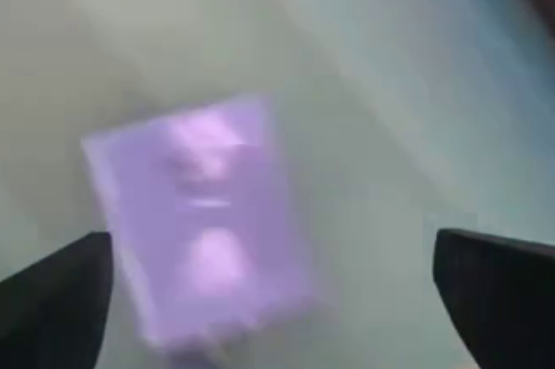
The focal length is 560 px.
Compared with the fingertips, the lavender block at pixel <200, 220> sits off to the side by 0.7 inches to the left.
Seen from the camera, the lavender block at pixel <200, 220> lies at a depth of 5.5 inches.
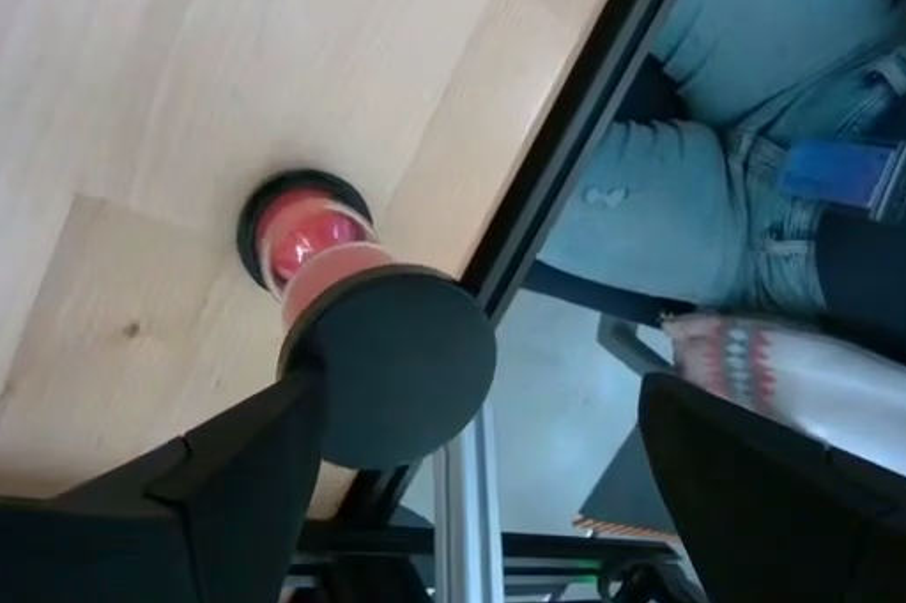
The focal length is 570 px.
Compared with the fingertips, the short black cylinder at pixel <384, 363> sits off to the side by 0.7 inches to the left.
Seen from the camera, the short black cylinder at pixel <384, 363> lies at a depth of 4.6 inches.
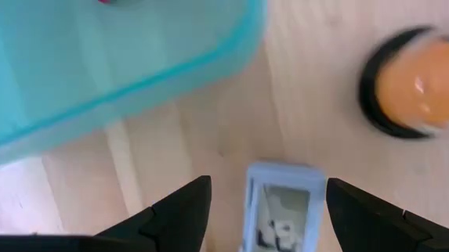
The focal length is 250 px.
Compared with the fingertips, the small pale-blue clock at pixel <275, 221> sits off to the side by 0.2 inches to the right.
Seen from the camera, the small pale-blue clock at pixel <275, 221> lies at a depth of 4.8 inches.
